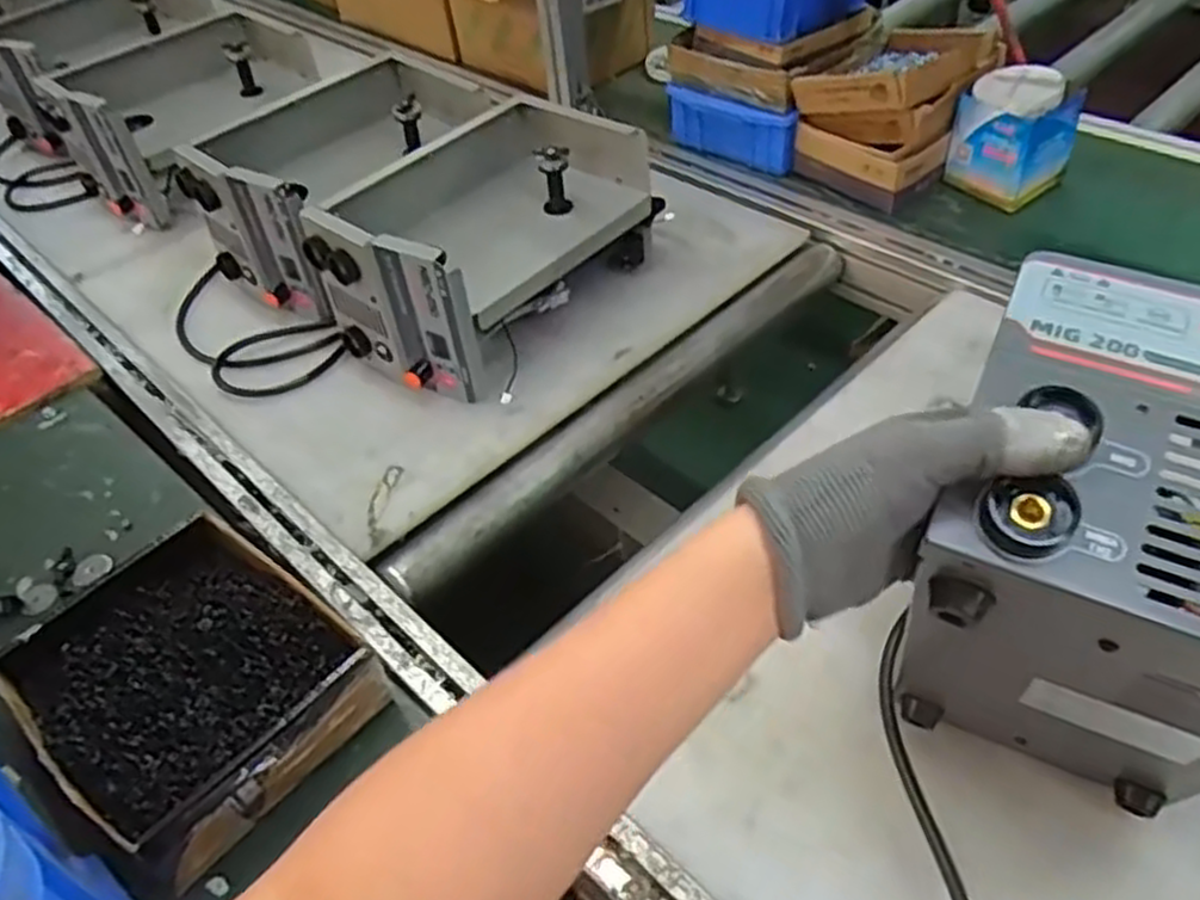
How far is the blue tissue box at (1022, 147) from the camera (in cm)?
93.9
